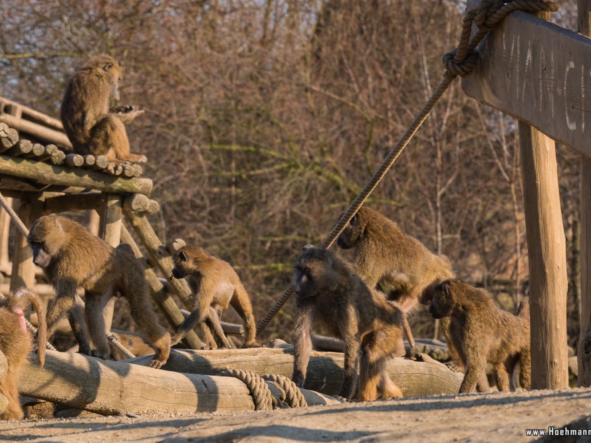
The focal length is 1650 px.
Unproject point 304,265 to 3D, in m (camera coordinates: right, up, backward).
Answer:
(0.07, -0.31, -11.64)

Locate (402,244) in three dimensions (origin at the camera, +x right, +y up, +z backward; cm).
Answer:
(92, -19, -1417)

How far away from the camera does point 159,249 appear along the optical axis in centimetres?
1714

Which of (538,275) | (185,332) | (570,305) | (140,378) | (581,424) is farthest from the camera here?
(570,305)

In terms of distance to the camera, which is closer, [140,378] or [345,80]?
[140,378]

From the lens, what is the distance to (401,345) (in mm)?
12470

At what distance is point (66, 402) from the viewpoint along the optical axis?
10764 mm

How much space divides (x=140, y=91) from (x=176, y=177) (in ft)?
5.77

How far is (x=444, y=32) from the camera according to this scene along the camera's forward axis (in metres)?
30.3

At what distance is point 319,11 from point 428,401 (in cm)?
2451

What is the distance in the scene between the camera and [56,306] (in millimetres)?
12295

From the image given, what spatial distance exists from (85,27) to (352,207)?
675 inches

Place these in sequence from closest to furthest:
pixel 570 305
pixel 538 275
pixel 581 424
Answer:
1. pixel 581 424
2. pixel 538 275
3. pixel 570 305

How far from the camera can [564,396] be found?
23.3 feet

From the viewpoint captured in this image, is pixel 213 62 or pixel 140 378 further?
pixel 213 62

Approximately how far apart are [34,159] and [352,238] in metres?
3.34

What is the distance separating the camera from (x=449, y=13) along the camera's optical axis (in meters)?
29.7

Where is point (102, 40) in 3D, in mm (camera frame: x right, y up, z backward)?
(-3374, 3165, -28809)

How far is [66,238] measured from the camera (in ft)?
42.2

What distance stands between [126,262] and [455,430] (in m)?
7.37

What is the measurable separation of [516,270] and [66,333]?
9.65 metres

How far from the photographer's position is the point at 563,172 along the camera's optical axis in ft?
94.7
